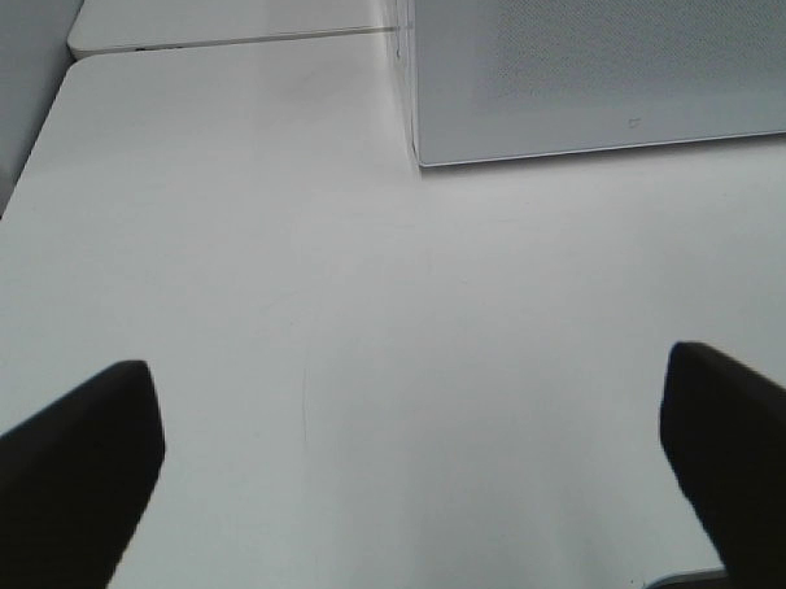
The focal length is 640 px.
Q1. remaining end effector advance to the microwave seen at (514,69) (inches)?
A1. The along-axis distance from the fingertips to the microwave seen at (514,69) works out to 15 in.

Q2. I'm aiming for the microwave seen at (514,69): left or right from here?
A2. Compared with the jaws, the microwave seen at (514,69) is off to the right.

